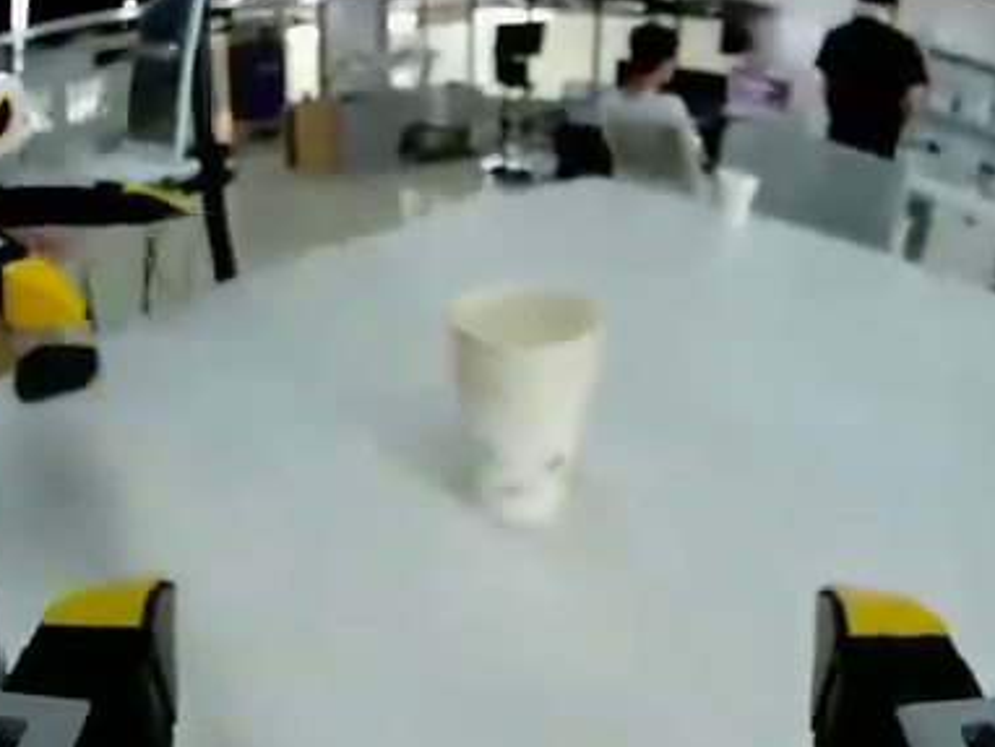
Input: Determine whether the paper cup at pixel (532, 443) is wider than 0.082 m. Return a boolean.
Output: false
Input: Tell me how long the paper cup at pixel (532, 443) is, end to end.
Output: 0.132 m
